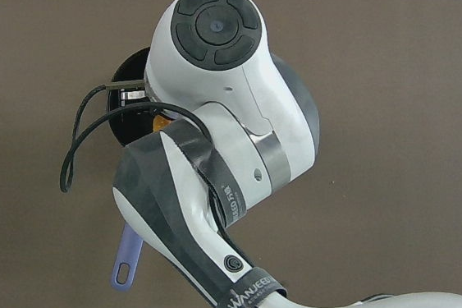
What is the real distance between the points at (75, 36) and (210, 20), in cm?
50.1
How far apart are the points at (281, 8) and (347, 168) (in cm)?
26.8
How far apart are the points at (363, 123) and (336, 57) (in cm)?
11.0
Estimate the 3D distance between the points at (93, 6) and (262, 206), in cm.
40.5
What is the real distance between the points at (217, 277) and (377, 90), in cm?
57.3
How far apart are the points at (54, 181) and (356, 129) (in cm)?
46.5
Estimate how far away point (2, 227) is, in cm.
84.4
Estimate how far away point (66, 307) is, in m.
0.83
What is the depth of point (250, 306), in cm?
38.6
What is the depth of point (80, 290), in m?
0.84
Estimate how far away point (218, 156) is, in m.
0.43
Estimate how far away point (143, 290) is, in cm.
83.7
